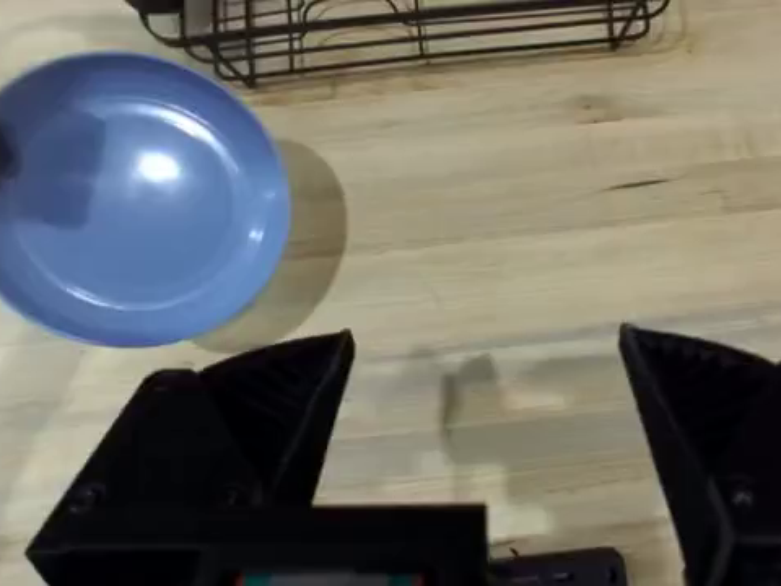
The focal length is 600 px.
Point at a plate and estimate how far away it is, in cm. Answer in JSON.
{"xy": [121, 194], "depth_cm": 36.2}
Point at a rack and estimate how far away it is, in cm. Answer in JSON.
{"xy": [422, 33], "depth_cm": 52.2}
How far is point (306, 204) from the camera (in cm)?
49.8
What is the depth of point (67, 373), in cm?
47.7
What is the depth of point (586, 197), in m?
0.498
